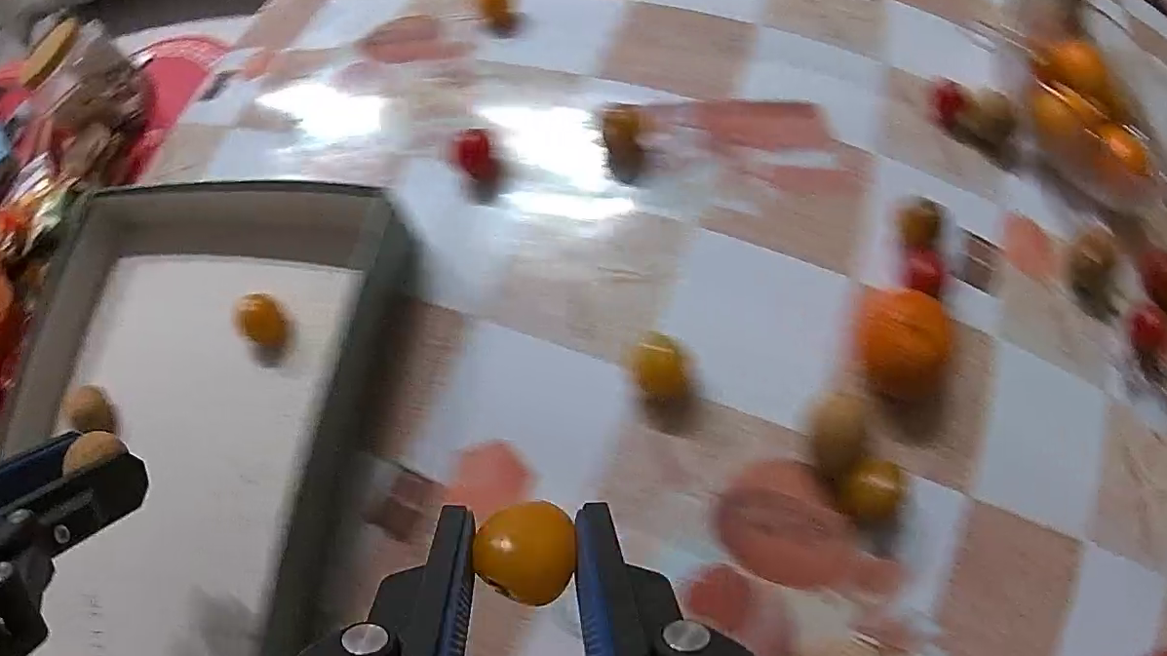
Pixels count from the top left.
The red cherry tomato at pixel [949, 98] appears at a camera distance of 19.3 centimetres.
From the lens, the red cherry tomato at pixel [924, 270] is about 17.5 centimetres away.
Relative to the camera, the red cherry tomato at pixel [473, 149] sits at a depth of 23.2 centimetres.
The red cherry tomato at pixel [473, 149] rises 1.7 centimetres from the table.
